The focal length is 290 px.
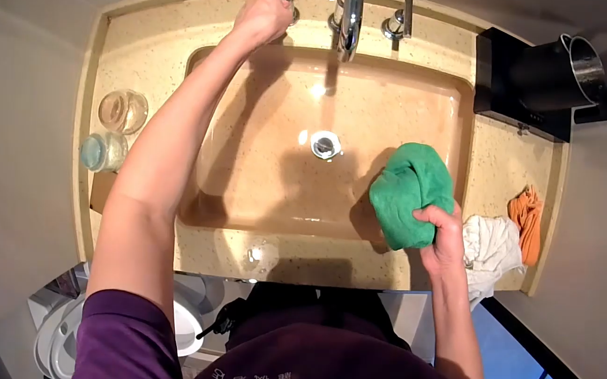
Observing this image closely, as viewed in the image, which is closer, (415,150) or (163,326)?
(163,326)

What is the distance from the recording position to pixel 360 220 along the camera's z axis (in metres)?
0.617

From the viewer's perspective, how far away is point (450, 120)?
0.593 m

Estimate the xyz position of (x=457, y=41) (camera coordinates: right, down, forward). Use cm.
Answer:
(30.1, -31.5, 47.0)

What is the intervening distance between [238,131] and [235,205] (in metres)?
0.166

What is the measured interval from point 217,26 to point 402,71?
1.316 feet

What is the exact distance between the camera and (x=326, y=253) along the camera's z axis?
1.741ft

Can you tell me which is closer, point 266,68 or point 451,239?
point 451,239

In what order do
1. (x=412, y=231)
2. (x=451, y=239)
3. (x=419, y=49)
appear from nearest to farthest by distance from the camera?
(x=451, y=239) < (x=412, y=231) < (x=419, y=49)

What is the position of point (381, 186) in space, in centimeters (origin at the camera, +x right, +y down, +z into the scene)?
(10.9, -0.5, 39.6)

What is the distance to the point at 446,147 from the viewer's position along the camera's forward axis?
23.58 inches

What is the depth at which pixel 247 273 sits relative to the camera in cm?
53.7

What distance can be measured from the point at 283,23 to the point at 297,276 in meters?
0.439

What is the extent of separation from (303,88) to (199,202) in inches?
13.36

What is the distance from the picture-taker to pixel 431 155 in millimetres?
397

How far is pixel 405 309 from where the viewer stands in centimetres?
138.6

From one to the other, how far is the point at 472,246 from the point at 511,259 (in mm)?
106

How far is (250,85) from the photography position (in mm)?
600

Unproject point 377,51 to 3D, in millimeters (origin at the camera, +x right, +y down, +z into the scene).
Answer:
(131, -262, 481)

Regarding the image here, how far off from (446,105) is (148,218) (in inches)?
24.84

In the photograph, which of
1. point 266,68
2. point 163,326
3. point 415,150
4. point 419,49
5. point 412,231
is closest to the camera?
point 163,326

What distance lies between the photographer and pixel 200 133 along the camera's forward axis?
0.299 m

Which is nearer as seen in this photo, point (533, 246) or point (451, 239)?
point (451, 239)
